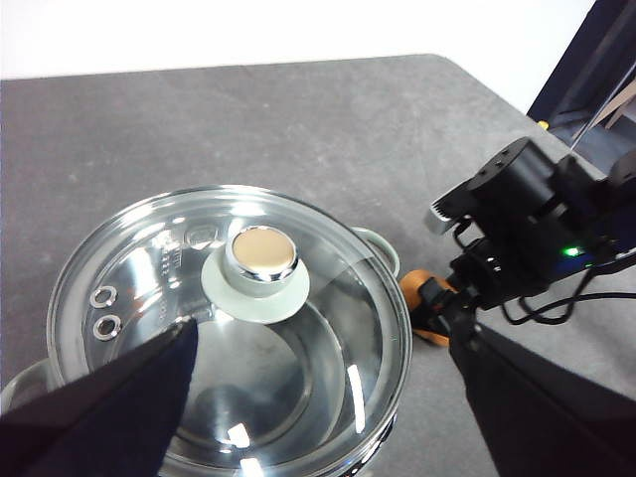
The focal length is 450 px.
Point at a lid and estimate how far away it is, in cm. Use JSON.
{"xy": [270, 383], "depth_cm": 41.5}
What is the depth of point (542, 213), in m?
0.347
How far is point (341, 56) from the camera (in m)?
0.975
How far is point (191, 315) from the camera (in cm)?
40.1
